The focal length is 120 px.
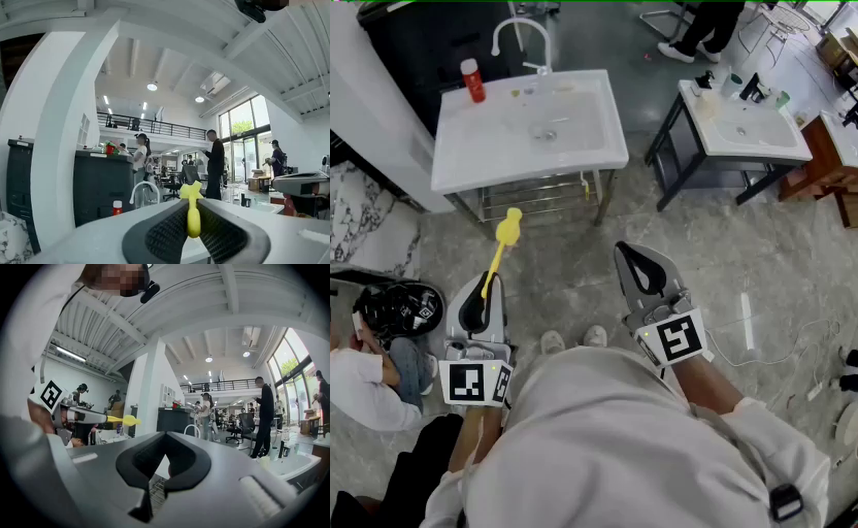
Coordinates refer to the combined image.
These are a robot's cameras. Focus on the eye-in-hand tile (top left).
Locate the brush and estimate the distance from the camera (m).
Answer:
(192,208), 0.090 m

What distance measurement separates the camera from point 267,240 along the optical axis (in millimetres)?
28

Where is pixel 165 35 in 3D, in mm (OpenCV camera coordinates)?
(-47, -1114, 1165)

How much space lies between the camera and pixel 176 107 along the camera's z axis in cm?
685.2

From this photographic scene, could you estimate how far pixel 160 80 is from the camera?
5.928m

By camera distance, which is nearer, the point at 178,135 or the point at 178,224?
the point at 178,224

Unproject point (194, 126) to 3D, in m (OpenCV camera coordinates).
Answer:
(1.882, -0.410, 7.176)

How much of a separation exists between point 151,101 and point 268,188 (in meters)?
6.608

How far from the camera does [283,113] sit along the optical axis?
2835 mm

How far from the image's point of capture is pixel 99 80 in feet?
18.009

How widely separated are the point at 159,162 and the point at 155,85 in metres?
4.055

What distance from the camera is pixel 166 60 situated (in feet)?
15.441

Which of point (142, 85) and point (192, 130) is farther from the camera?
point (192, 130)

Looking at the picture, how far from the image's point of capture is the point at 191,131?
709.4 centimetres

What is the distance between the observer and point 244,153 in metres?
4.811

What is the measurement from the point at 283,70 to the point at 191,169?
2.787 m

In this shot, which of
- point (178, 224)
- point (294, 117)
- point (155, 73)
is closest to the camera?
point (178, 224)

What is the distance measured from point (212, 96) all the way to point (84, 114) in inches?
243.98
